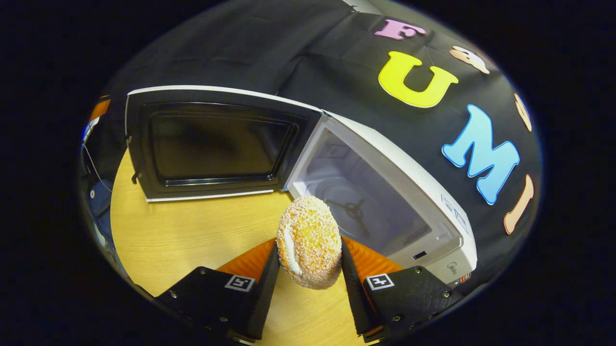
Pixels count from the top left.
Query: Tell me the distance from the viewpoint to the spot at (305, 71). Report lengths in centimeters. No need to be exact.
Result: 70 cm
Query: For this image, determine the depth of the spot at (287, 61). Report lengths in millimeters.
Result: 672 mm
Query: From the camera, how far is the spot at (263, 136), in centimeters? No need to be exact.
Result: 27 cm
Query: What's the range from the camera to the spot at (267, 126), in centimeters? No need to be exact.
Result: 25 cm
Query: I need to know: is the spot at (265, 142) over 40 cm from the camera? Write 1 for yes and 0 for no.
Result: 0
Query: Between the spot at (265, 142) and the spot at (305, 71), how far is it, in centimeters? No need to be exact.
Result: 74 cm
